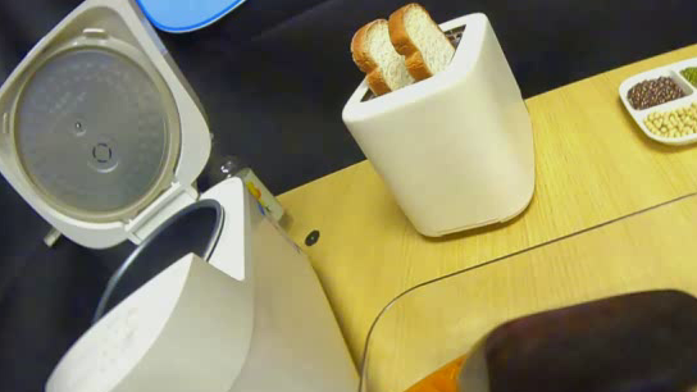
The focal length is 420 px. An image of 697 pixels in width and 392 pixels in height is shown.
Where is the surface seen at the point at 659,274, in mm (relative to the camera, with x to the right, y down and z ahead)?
(202, 66, 214)

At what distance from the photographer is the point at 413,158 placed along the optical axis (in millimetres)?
342

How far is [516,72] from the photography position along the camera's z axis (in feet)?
1.928

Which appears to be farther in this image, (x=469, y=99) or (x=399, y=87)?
(x=399, y=87)

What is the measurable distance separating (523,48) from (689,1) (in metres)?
0.319

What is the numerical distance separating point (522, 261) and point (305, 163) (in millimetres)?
523

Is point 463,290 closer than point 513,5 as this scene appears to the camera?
Yes

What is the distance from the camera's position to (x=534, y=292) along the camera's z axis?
272mm

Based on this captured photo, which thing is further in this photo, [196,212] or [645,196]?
[196,212]

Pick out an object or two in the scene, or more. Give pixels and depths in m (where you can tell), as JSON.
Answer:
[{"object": "wooden spoon", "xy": [596, 370]}, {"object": "white toaster", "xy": [447, 138], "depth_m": 0.317}, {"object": "cooker", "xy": [200, 355]}]

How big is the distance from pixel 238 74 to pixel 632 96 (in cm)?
60.8

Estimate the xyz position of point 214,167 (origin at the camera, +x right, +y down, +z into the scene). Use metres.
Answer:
(-0.194, -0.041, 0.563)

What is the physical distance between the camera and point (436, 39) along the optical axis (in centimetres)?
35.6

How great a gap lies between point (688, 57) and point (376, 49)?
1.348ft

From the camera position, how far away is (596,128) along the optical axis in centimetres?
38.2

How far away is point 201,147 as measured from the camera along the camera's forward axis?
1.383 feet

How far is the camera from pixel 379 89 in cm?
35.4

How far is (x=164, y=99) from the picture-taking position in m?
0.382
